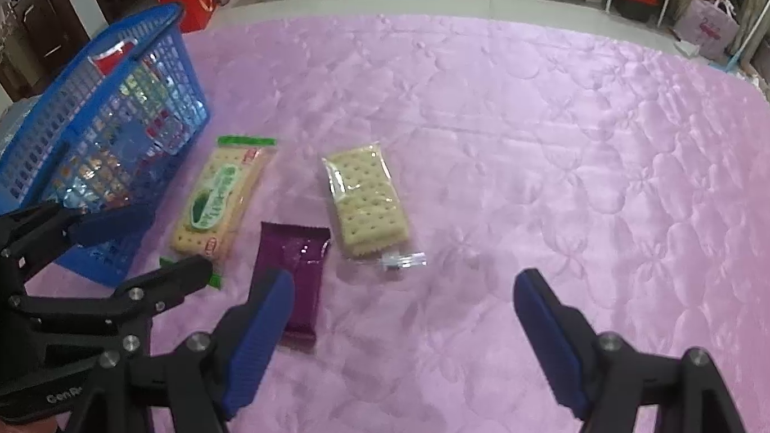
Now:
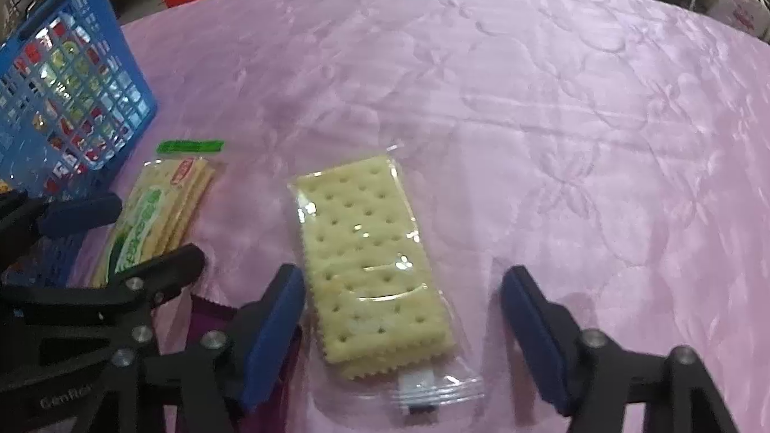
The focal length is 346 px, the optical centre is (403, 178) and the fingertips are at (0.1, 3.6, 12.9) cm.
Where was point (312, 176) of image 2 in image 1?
[335, 155]
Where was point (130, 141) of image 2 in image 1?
[193, 136]
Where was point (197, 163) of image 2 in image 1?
[260, 151]
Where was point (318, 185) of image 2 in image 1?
[338, 159]
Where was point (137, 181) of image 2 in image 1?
[207, 162]
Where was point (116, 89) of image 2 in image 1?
[178, 99]
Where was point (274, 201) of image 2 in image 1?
[310, 171]
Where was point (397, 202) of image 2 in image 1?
[382, 168]
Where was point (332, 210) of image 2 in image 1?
[347, 171]
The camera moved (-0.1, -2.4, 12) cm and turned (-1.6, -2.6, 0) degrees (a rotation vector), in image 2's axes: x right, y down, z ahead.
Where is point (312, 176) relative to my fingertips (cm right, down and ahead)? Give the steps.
Same point in image 1: (335, 155)
Lens distortion: small
With the camera's turn undone = (335, 155) rotated by (1.6, 2.6, 0) degrees = (351, 145)
Shift in x = 351 - 312 = 39 px
Pixels from centre = 351 - 403 = -52 px
Depth = (focal length · move right - pixels from centre · move ahead) / shift = (346 · (-0.1) - (-52) · 12) / 39 = (-34.6 - (-624)) / 39 = 589.4 / 39 = 15.1 cm
Right of the camera = (x - centre x) · depth / focal length = (312 - 403) · 15.1 / 346 = -4.0 cm
Down from the camera = (y - centre y) · depth / focal length = (176 - 178) · 15.1 / 346 = -0.1 cm
Offset = (right, down, depth) - fingertips = (-4.0, -0.1, 15.1) - (0.1, 3.6, 12.9) = (-4.1, -3.7, 2.2) cm
Would the fingertips close on that exact spot? no
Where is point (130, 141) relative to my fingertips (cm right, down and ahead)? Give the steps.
Same point in image 1: (193, 136)
Lens distortion: too large to triangulate
Depth ≈ 19.0 cm
Right of the camera ≈ -19.6 cm
Down from the camera ≈ -2.7 cm
Offset = (right, down, depth) - fingertips = (-19.6, -2.7, 19.0) - (0.1, 3.6, 12.9) = (-19.7, -6.3, 6.1) cm
Would the fingertips close on that exact spot? no
